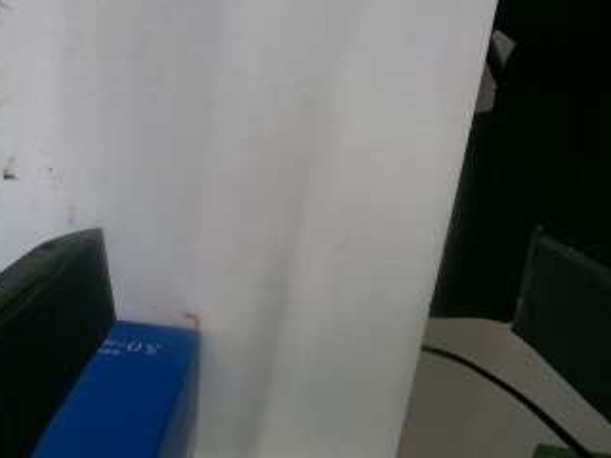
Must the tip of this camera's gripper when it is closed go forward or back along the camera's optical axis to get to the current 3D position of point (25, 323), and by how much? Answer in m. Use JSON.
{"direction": "back", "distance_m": 0.054}

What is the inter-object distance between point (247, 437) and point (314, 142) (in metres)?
0.201

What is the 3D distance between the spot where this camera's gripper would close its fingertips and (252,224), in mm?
131

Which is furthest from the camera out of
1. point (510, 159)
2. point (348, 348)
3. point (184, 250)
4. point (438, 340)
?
point (438, 340)

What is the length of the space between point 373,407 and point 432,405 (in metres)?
0.992

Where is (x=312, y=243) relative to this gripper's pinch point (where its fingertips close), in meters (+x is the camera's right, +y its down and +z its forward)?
(0.003, 0.001, 0.133)

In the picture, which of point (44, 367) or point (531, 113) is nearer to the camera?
point (44, 367)

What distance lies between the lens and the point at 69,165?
0.737ft

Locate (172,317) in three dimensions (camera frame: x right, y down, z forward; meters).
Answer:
(-0.083, 0.055, 0.252)

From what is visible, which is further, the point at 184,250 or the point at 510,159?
the point at 510,159

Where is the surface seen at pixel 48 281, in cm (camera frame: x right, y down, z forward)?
(-4.3, 0.9, 6.6)

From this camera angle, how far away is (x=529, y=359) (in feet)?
3.645

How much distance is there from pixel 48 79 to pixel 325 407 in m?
0.259

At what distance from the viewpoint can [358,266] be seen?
9.93 inches

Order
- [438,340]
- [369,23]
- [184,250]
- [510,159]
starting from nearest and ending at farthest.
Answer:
[369,23], [184,250], [510,159], [438,340]

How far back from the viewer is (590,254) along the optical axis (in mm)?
81

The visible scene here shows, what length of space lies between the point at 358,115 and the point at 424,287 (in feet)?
0.363

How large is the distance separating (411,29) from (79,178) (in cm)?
19.9

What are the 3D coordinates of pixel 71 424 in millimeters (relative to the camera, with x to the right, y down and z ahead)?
(-98, 82, 165)

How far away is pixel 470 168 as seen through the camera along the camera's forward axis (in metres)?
0.394

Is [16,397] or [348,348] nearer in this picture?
[16,397]

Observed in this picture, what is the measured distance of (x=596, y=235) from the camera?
34.9cm

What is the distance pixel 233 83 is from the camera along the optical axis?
0.220 meters

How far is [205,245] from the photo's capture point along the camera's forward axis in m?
0.242

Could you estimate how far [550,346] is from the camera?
3.49 inches

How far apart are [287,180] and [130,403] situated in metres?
0.139

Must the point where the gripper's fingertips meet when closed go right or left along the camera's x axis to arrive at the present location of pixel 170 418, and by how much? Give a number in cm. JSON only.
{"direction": "left", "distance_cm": 6.1}
